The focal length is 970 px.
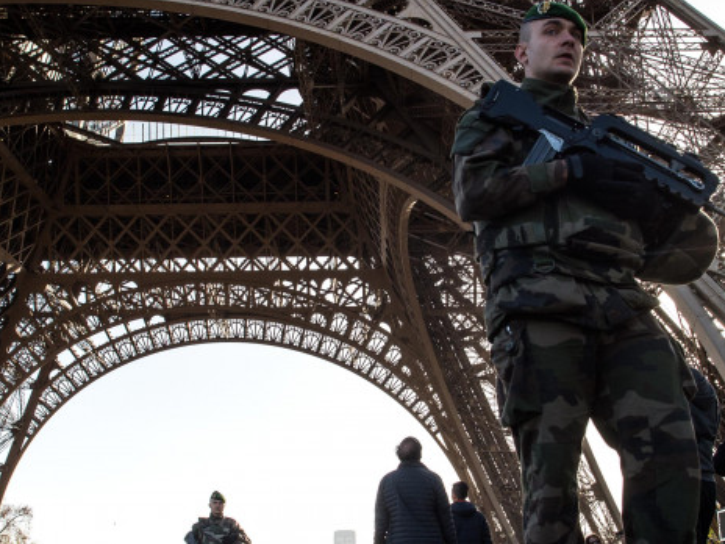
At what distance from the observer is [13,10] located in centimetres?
1819

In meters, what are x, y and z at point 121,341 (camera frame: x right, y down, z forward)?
(-7.98, 2.33, 33.17)

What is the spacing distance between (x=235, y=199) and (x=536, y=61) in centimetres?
2573

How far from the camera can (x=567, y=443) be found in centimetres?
247

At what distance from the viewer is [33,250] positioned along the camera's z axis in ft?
94.4

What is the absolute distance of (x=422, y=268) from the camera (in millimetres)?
27352

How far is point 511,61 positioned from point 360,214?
11.1 metres

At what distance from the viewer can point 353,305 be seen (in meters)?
30.0

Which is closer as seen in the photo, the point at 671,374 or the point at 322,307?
the point at 671,374

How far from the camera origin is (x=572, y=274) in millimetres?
2572

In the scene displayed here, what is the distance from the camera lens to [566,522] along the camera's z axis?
8.02 ft

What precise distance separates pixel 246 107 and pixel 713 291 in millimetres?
10419

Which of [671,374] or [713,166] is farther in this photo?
[713,166]

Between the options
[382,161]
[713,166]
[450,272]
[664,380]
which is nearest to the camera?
[664,380]

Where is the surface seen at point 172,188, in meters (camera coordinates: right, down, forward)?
(-5.34, -2.36, 28.28)

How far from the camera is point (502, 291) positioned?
2618mm

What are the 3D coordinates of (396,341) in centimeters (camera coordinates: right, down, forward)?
(104, 213, 2977)

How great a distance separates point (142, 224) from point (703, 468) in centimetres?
2524

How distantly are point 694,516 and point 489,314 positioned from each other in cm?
76

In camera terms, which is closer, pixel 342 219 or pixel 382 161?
pixel 382 161

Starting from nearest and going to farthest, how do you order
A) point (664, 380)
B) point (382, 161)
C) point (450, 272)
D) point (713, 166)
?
1. point (664, 380)
2. point (713, 166)
3. point (382, 161)
4. point (450, 272)

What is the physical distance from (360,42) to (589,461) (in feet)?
54.3

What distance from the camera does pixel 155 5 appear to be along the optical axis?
14.6 metres
